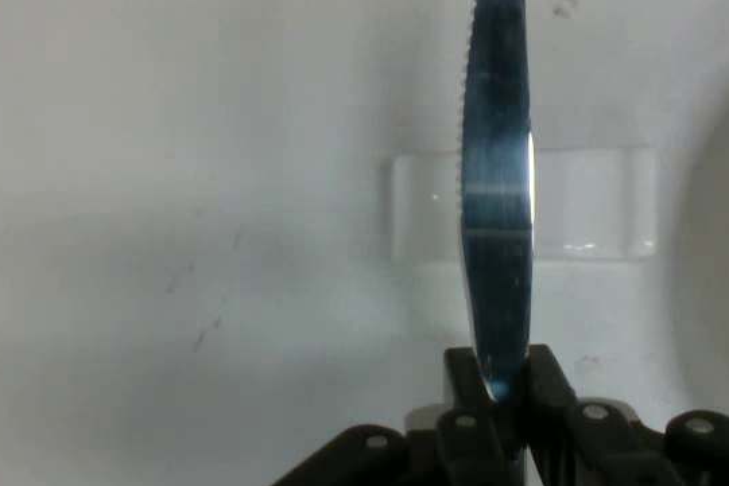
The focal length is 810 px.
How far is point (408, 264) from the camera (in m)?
0.25
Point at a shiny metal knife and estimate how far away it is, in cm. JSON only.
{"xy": [496, 113], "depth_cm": 16.4}
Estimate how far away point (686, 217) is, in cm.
23.9
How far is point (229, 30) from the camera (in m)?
0.25
